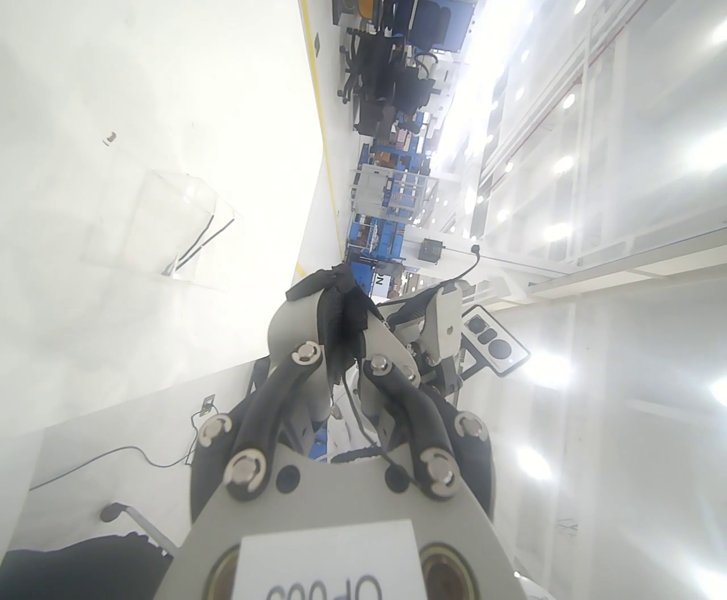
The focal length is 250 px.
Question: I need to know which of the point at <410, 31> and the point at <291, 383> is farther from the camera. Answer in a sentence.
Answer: It's the point at <410, 31>.

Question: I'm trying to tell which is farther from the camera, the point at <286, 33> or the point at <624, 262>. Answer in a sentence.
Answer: The point at <624, 262> sits farther back.

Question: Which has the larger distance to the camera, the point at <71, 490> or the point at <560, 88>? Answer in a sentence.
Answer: The point at <560, 88> is further away.

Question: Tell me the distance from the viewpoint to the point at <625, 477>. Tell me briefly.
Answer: Roughly 3.23 metres.

